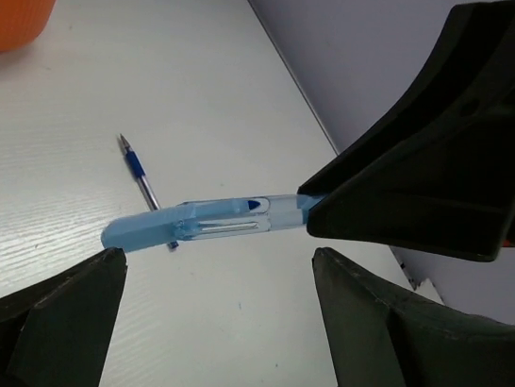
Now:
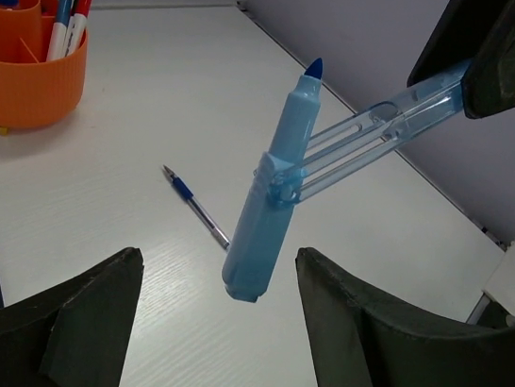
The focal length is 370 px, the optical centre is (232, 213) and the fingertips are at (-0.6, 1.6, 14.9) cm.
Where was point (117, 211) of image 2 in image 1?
[58, 174]
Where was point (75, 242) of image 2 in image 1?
[3, 198]
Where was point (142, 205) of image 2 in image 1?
[88, 173]
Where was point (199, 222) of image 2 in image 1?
[145, 205]
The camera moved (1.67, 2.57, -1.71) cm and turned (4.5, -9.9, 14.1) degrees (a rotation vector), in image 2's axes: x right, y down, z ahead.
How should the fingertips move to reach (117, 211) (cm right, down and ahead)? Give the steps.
Same point in image 1: (58, 174)
Lens distortion: small
Corrected for the turn = (58, 174) rotated by (-4.5, 9.9, -14.1) degrees = (130, 238)
Parallax in y = 238 − 211 = 27 px
Pixels from centre = 238 − 213 = 25 px
Depth = (focal length × move down − pixels from centre × move ahead) / parallax = (370 × 2.57 − 25 × (-1.71)) / 27 = (950.9 − (-42.75)) / 27 = 993.65 / 27 = 36.8 cm
Right of the camera = (x − centre x) × depth / focal length = (117 − 232) × 36.8 / 370 = -11.4 cm
Down from the camera = (y − centre y) × depth / focal length = (211 − 213) × 36.8 / 370 = -0.2 cm
Offset = (right, down, depth) − fingertips = (-11.4, -0.2, 36.8) − (-0.6, 1.6, 14.9) = (-10.8, -1.8, 21.9) cm
Would the fingertips close on that exact spot? no
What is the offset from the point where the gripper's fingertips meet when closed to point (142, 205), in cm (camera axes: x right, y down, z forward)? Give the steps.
Same point in image 1: (88, 173)
Lens distortion: small
Corrected for the turn = (88, 173) rotated by (-4.5, 9.9, -14.1) degrees = (156, 230)
Parallax in y = 230 − 205 = 25 px
Pixels from centre = 230 − 213 = 17 px
Depth = (focal length × move down − pixels from centre × move ahead) / parallax = (370 × 2.57 − 17 × (-1.71)) / 25 = (950.9 − (-29.07)) / 25 = 979.97 / 25 = 39.2 cm
Right of the camera = (x − centre x) × depth / focal length = (142 − 232) × 39.2 / 370 = -9.5 cm
Down from the camera = (y − centre y) × depth / focal length = (205 − 213) × 39.2 / 370 = -0.8 cm
Offset = (right, down, depth) − fingertips = (-9.5, -0.8, 39.2) − (-0.6, 1.6, 14.9) = (-8.9, -2.4, 24.3) cm
Would the fingertips close on that exact spot? no
